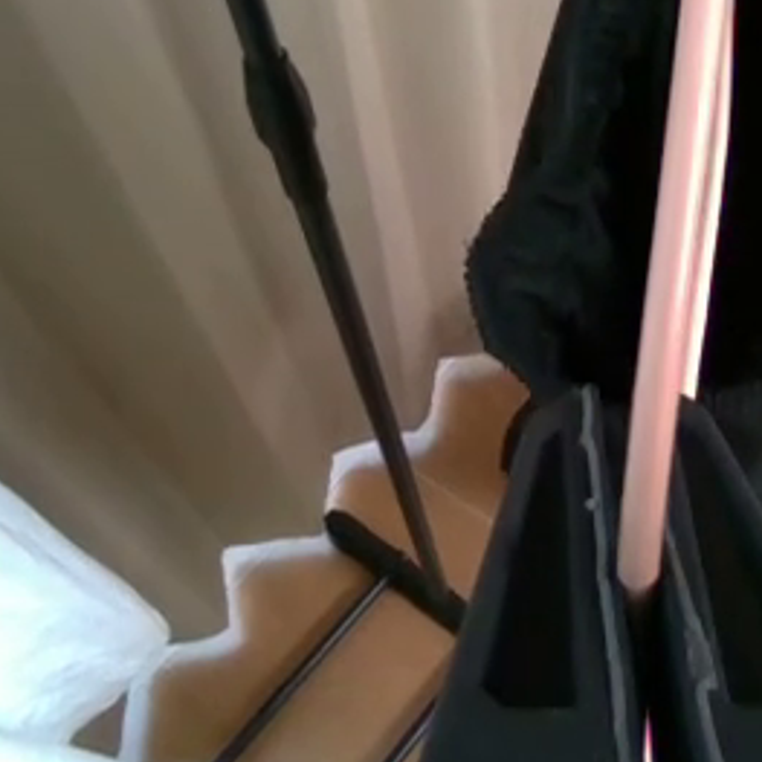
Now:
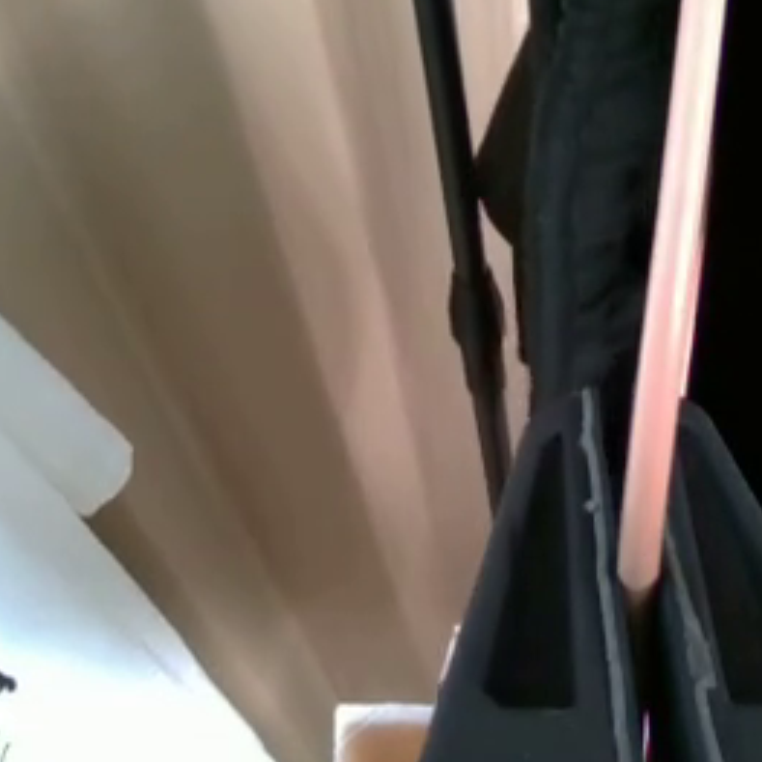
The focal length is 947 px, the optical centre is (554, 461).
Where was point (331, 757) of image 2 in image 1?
[223, 600]
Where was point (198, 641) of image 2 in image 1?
[42, 499]
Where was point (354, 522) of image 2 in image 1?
[200, 358]
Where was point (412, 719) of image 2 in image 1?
[306, 554]
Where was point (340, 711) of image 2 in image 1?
[226, 554]
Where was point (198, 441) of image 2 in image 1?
[2, 287]
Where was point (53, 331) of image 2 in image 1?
out of view
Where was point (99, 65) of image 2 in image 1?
out of view
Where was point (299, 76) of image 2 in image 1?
out of view
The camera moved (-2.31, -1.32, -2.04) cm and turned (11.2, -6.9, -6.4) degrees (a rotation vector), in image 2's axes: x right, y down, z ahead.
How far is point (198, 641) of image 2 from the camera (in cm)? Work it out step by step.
Match in image 1: (42, 499)
Lens distortion: small
With the camera's turn undone = (42, 499) rotated by (-11.2, 6.9, 6.4) degrees = (161, 631)
Disparity in x = 161 - 198 = -37 px
Pixels from centre = 161 - 554 = -393 px
Depth = (focal length * move right - pixels from centre * move ahead) / disparity = (947 * (-2.31) - (-393) * (-2.04)) / (-37) = (-2187.57 - 801.72) / (-37) = -2989.29 / (-37) = 80.8 cm
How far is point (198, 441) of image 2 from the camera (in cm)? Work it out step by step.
Match in image 1: (2, 287)
Lens distortion: too large to triangulate
Depth ≈ 82.2 cm
